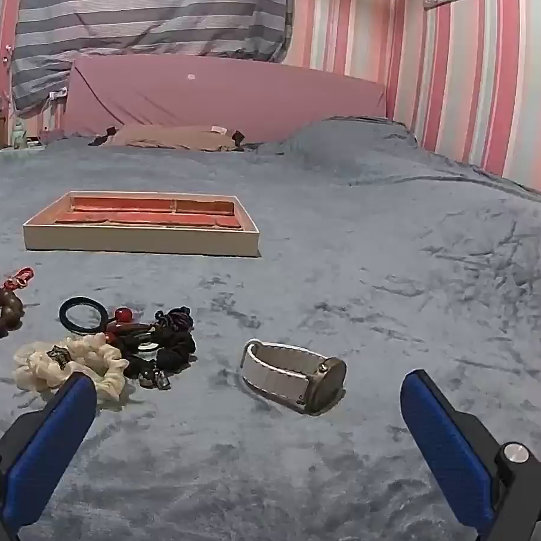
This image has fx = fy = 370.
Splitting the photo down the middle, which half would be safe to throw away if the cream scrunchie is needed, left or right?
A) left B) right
B
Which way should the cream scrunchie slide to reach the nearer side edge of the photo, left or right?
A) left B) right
A
